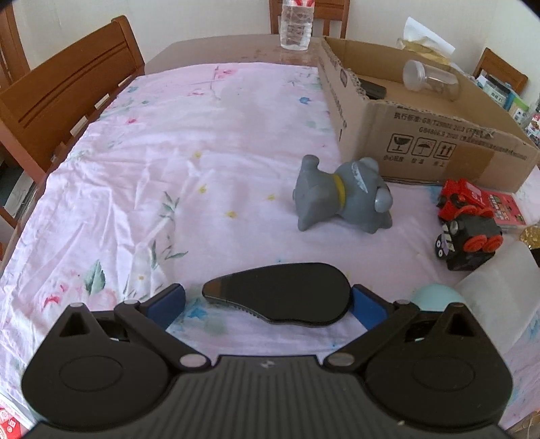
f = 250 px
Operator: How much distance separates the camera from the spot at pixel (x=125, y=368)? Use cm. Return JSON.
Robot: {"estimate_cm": 5.0}
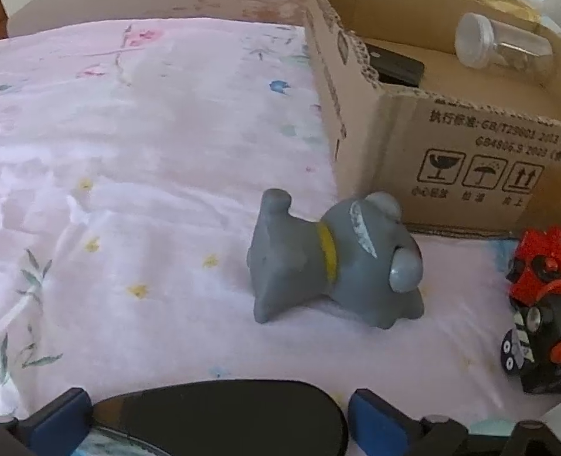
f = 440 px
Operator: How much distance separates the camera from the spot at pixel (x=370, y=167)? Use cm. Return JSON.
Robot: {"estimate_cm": 18.7}
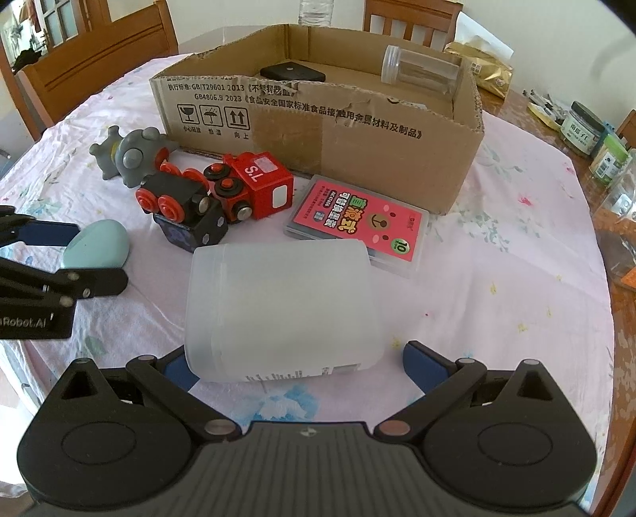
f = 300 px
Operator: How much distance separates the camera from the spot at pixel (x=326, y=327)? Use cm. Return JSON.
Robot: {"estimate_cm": 11.9}
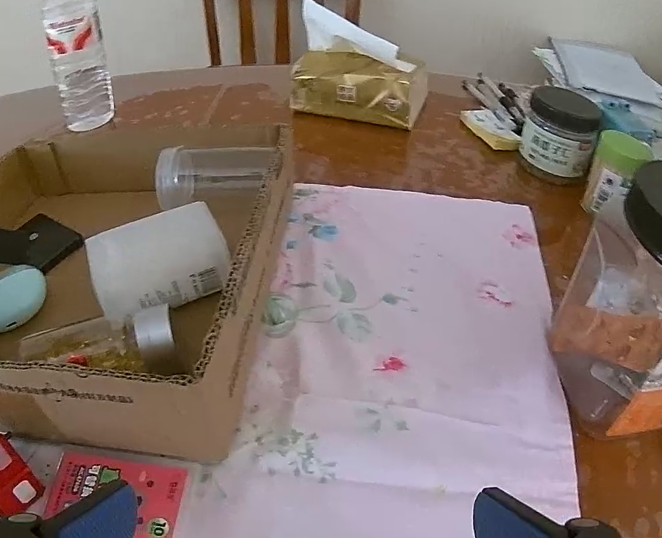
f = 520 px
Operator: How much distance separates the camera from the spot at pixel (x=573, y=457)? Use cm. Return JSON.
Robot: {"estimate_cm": 26.5}
